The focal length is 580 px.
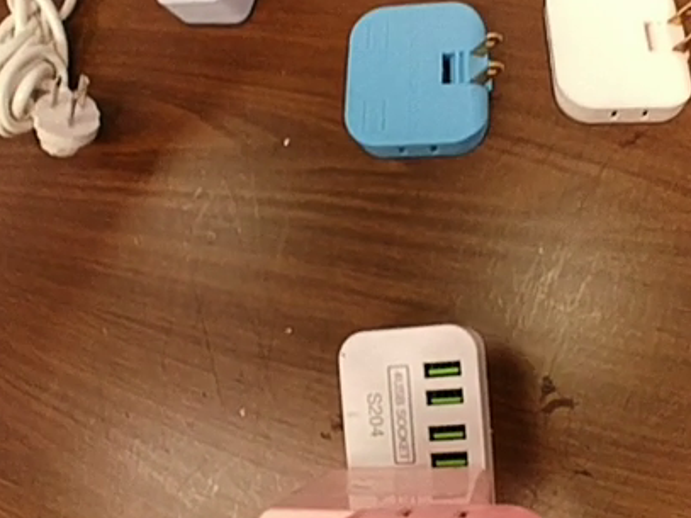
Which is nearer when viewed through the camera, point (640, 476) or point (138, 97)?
point (640, 476)

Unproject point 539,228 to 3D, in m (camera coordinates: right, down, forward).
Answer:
(0.075, -0.013, 0.215)

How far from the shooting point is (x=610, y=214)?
20.7cm

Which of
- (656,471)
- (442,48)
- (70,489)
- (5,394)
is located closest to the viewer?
(656,471)

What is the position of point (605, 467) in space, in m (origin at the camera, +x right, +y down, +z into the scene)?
(0.098, 0.079, 0.193)

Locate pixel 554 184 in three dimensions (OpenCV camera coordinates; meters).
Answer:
(0.081, -0.030, 0.215)

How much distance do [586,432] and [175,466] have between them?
180 mm

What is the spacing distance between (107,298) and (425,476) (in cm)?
18.3

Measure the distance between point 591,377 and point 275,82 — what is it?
18.8 centimetres

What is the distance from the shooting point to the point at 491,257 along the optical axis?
219 mm

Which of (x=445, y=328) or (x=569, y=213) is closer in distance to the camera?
(x=445, y=328)

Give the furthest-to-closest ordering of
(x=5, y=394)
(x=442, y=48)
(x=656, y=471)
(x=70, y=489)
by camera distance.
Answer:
(x=5, y=394) > (x=70, y=489) > (x=442, y=48) > (x=656, y=471)

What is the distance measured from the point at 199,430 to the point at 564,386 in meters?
0.158

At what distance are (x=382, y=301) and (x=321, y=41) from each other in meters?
0.124

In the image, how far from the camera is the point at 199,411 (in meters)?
0.247

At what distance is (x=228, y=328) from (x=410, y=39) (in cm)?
14.4

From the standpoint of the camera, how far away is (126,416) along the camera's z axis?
0.851 feet

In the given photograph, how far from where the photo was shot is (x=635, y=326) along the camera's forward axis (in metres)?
0.198

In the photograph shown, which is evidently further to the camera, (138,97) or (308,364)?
(138,97)

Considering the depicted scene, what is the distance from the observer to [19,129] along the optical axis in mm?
285

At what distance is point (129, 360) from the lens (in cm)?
26.3

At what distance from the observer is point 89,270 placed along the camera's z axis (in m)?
0.278

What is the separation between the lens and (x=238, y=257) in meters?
0.252
